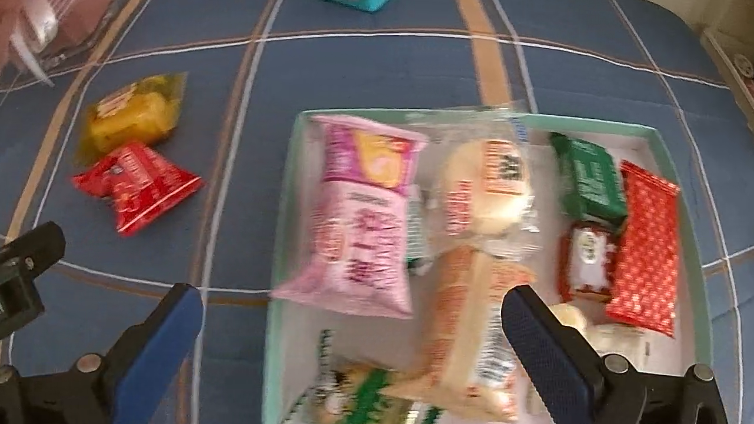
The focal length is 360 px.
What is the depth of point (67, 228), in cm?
23.7
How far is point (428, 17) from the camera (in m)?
0.33
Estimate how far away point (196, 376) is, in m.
0.18
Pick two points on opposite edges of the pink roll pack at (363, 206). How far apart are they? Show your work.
Actual size: about 9.9 cm
Edges: (340, 312), (382, 124)
Size in pixels = sqrt((382 - 340)^2 + (312 - 124)^2) = 193 px
